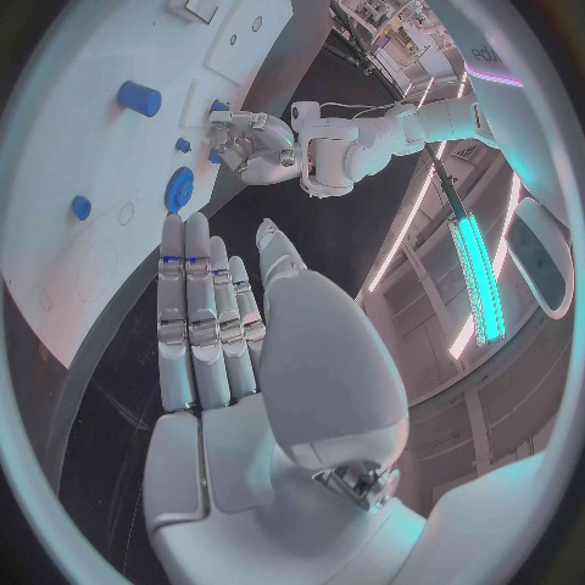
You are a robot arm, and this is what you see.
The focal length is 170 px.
point (374, 279) camera range: 238 cm
farther object (point (393, 329) | point (379, 210)): Point (393, 329)
point (182, 146)/point (400, 172) farther from lens: Point (400, 172)
depth to point (333, 228): 116 cm
point (429, 213) z distance from camera: 231 cm
